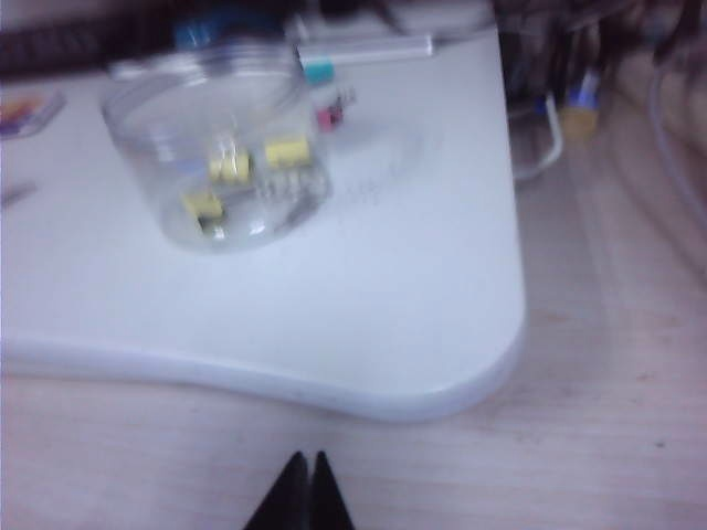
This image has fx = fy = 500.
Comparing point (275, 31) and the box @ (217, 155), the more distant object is point (275, 31).
